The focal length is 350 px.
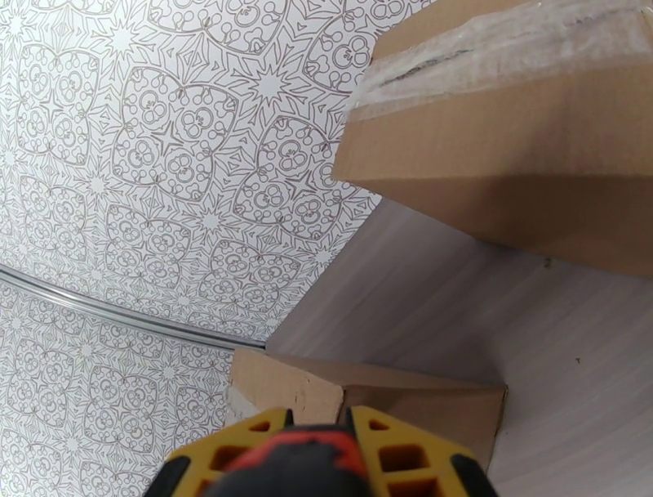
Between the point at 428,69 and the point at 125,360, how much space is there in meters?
0.768

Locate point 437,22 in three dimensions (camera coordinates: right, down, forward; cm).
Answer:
(6.9, -13.6, 16.0)

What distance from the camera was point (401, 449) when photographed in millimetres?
69

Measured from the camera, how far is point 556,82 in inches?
3.40

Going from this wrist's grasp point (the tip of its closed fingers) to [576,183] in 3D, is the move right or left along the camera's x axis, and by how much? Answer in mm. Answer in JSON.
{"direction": "right", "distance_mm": 81}

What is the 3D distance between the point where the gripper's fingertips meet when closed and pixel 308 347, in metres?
0.505

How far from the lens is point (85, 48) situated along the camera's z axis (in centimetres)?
29.4

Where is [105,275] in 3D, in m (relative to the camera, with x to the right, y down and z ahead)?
(-0.455, 0.054, 0.607)

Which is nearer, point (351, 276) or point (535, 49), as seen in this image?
point (535, 49)

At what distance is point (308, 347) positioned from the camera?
57.5 centimetres

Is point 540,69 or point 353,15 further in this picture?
point 353,15

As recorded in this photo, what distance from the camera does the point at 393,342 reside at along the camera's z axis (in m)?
0.383

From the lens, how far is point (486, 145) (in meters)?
0.117

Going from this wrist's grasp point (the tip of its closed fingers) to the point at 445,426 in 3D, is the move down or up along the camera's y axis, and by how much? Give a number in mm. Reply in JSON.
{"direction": "down", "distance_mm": 64}

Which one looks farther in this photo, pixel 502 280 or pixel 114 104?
pixel 114 104

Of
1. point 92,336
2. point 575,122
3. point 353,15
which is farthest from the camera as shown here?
point 92,336

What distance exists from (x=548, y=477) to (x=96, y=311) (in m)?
0.847

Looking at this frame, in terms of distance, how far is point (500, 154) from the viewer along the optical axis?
11.0 cm

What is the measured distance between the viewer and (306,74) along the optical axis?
0.374 meters

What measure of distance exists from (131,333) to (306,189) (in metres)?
0.538

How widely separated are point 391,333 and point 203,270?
0.384 meters

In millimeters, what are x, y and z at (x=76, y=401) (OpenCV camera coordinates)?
(-515, 317, 508)

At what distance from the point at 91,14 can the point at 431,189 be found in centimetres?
44.4

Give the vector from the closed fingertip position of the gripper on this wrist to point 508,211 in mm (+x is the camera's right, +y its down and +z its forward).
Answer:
(94, -69, 66)

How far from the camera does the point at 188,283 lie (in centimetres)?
64.4

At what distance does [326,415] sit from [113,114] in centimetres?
45.3

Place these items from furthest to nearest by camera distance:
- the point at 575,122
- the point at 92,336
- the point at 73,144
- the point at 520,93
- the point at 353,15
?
the point at 92,336
the point at 73,144
the point at 353,15
the point at 520,93
the point at 575,122
